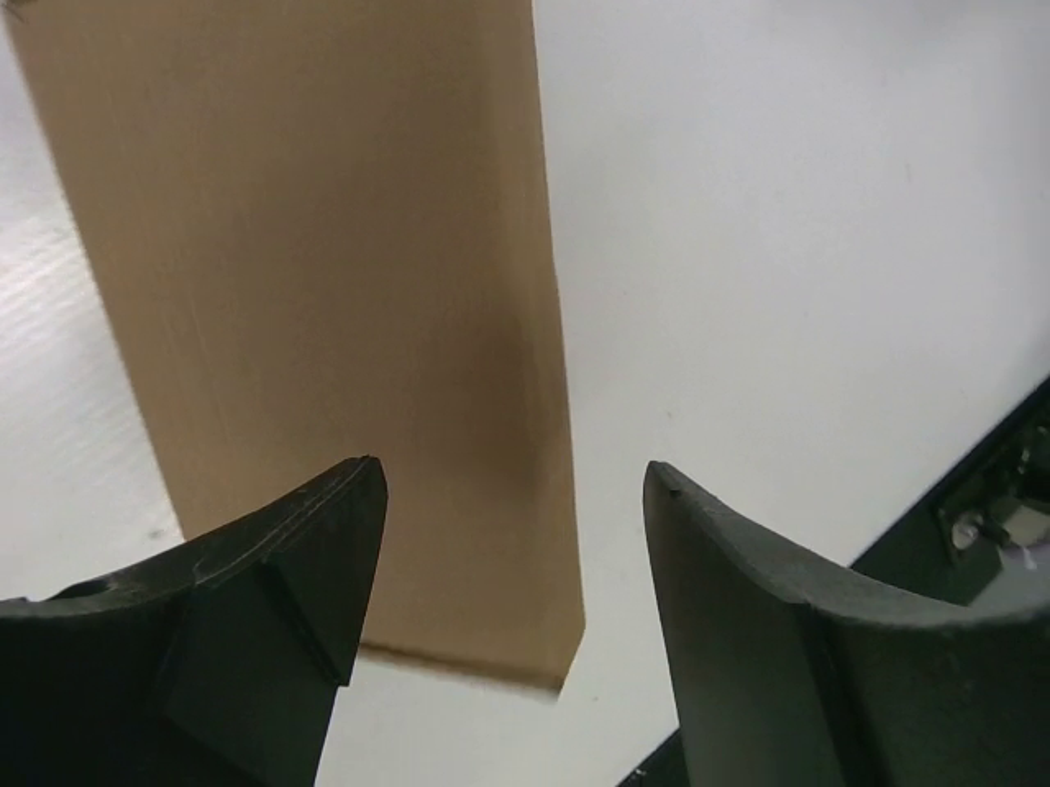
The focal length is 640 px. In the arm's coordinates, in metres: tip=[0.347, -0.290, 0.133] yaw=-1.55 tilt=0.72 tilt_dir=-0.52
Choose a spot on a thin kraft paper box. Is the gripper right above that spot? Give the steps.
Thin kraft paper box: pixel (286, 312)
Where the gripper would land: (401, 360)
Gap right in the image: about -0.042 m
Gap up in the image: about 0.027 m
Image right, in the arm's axes = (cos(yaw), sin(yaw)) = (cos(-1.55), sin(-1.55)) = (0.021, -1.000)
Image up, in the arm's axes = (-sin(yaw), cos(yaw)) = (1.000, 0.021)
Move = gap right * image right + gap up * image up = -0.042 * (0.021, -1.000) + 0.027 * (1.000, 0.021) = (0.026, 0.043) m
Goal = tip + move = (0.347, -0.290) + (0.026, 0.043) = (0.373, -0.247) m
Length of the move = sqrt(0.026^2 + 0.043^2) = 0.050 m
Lined up (within 0.02 m)? 0.050 >= 0.02, so no
